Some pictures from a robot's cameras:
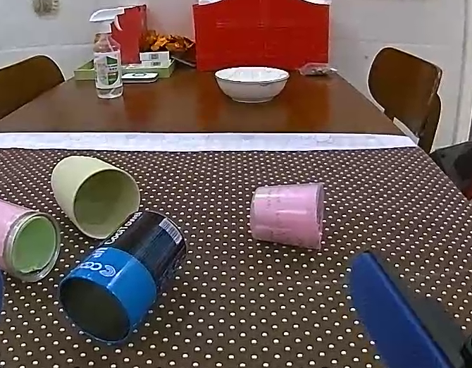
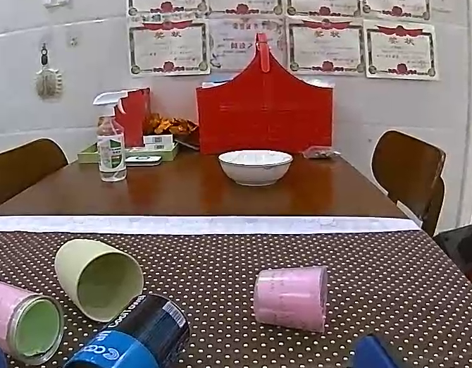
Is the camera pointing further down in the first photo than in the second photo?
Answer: yes
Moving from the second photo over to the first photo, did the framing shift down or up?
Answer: down
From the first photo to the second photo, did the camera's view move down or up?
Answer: up
